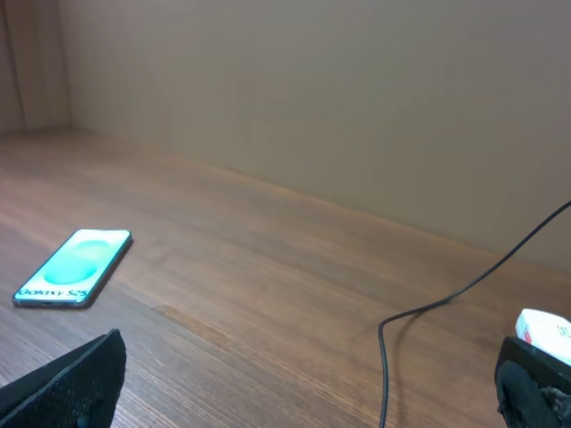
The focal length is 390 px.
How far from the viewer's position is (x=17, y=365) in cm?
32.1

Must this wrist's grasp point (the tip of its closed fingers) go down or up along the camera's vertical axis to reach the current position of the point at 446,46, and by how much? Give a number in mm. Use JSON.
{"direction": "up", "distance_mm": 262}

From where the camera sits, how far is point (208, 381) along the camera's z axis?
12.51 inches

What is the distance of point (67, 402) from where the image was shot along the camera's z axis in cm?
7.7

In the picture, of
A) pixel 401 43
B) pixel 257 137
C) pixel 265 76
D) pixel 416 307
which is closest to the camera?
pixel 416 307

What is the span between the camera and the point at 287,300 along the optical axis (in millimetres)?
420

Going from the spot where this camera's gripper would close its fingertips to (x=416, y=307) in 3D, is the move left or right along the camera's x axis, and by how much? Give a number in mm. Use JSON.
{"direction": "right", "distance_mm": 142}

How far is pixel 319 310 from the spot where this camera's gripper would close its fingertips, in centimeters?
32.3

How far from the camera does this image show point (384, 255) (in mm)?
525

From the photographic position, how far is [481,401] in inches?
12.35

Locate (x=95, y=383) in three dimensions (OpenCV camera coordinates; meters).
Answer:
(-0.041, 0.036, 0.085)

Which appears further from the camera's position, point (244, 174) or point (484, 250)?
point (244, 174)

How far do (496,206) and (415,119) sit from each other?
173mm

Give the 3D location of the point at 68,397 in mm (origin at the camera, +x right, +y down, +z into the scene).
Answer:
(-41, 35, 76)

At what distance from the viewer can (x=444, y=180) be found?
0.568 metres

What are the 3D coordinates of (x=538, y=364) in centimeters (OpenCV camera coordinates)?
(5.2, 3.1, 7.5)

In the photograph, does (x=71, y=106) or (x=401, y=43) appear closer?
(x=401, y=43)

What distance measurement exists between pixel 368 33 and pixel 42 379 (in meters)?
0.590

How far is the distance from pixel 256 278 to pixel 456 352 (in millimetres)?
227

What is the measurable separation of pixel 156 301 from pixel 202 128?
18.44 inches

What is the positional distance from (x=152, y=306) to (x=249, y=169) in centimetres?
41.3

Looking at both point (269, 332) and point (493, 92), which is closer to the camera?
point (269, 332)

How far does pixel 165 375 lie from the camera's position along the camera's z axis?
32.0 centimetres

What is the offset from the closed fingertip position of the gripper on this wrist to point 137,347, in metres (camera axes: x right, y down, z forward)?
(-0.135, 0.082, 0.250)

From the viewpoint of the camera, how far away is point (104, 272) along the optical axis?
428 millimetres

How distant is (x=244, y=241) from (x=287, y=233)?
6.7cm

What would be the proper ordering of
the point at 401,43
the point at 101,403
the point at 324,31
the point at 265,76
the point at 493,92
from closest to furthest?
the point at 101,403
the point at 493,92
the point at 401,43
the point at 324,31
the point at 265,76
